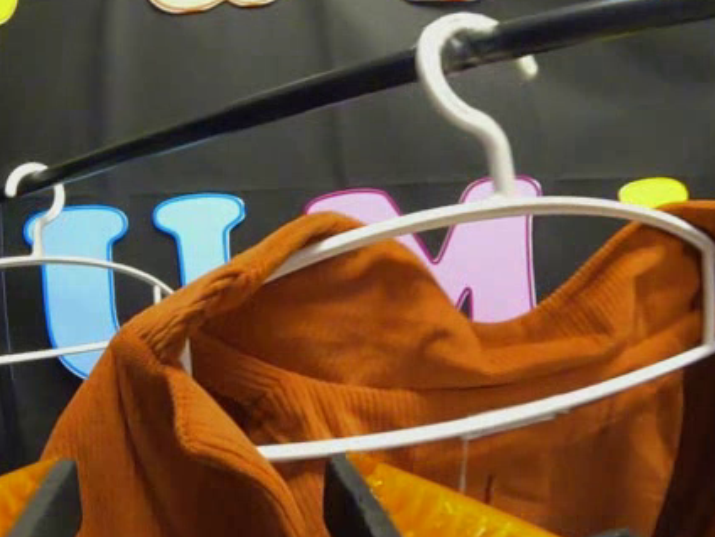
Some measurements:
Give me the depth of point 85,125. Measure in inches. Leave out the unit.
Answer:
28.1
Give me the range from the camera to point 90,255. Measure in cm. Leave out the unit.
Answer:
70.1
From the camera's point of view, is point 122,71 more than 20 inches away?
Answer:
Yes
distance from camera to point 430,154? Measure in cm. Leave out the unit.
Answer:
78.4
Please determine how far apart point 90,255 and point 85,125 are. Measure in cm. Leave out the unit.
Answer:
23.2
